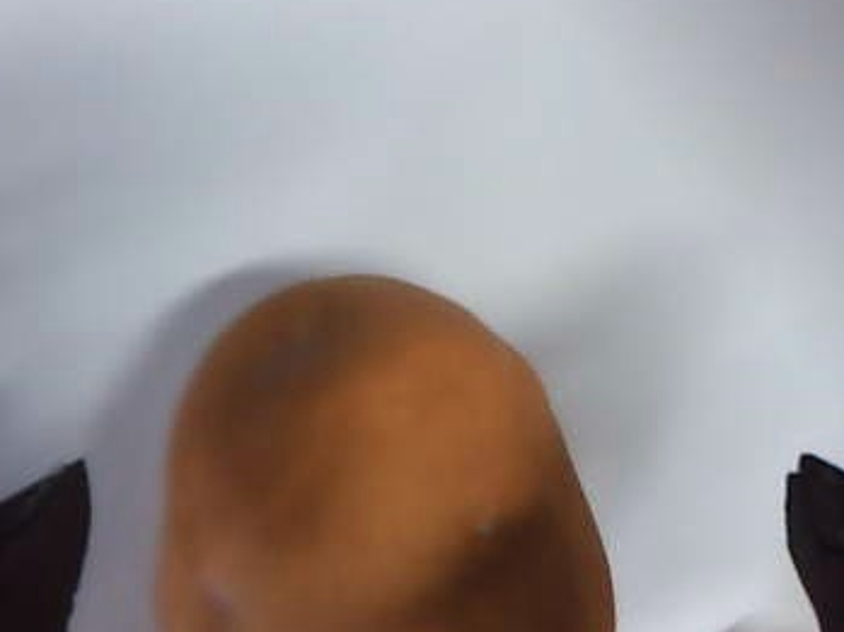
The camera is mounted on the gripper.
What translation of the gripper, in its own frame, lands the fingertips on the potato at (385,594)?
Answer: 0.8 cm left, 2.5 cm down and 1.5 cm forward
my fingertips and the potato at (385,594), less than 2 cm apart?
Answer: no
